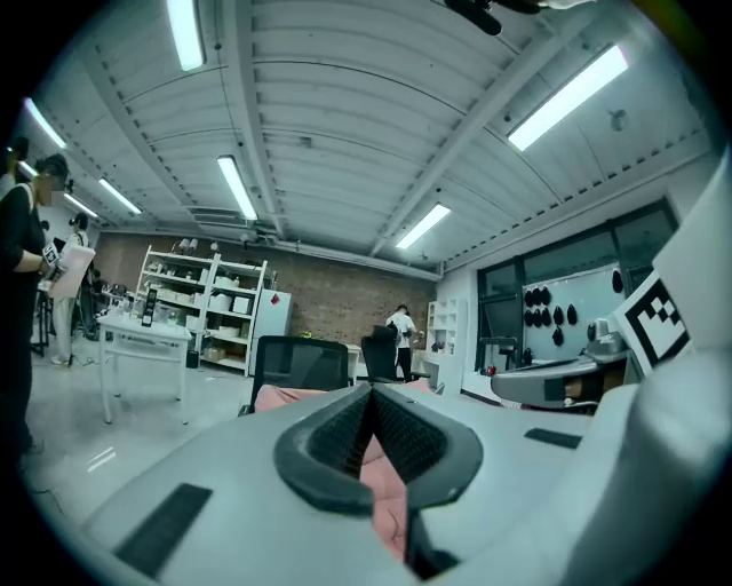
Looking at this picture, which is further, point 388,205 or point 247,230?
point 247,230

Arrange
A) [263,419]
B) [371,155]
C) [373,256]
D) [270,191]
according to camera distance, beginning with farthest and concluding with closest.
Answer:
1. [373,256]
2. [270,191]
3. [371,155]
4. [263,419]

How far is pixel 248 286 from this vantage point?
3061mm

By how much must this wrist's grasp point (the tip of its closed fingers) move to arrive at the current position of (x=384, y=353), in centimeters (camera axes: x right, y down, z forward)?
(13.1, 54.2, 167.7)

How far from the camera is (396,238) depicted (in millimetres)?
3347

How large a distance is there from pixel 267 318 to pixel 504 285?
14.526 feet

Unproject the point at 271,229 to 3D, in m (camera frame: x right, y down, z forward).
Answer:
(-2.058, -1.393, 3.147)

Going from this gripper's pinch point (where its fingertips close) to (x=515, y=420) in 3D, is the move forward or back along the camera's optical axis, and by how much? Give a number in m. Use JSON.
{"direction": "back", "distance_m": 0.054}

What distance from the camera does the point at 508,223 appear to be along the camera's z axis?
2319mm

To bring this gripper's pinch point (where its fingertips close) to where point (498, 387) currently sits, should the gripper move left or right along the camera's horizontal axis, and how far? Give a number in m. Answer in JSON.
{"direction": "right", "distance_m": 0.112}

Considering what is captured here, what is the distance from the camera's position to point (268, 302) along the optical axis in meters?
2.741

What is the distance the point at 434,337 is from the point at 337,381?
3.561 m

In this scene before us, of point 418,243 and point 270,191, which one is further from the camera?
point 418,243

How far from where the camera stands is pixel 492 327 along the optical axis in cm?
303.4

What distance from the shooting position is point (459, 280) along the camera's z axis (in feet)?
12.220

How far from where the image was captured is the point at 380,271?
4143mm

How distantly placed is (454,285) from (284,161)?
13.124ft

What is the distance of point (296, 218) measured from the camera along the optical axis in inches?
116.54

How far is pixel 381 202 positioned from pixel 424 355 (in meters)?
3.135

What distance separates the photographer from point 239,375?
7.778 feet

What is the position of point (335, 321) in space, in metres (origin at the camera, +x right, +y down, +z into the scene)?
(-0.768, 0.514, 3.632)

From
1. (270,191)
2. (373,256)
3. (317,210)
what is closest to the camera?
(270,191)

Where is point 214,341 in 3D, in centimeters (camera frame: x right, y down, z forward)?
(-302.1, 85.8, 260.2)

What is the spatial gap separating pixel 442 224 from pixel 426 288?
1.985 metres

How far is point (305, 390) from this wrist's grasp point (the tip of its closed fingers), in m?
0.495

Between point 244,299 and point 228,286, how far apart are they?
1.373ft

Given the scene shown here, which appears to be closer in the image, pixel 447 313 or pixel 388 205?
pixel 388 205
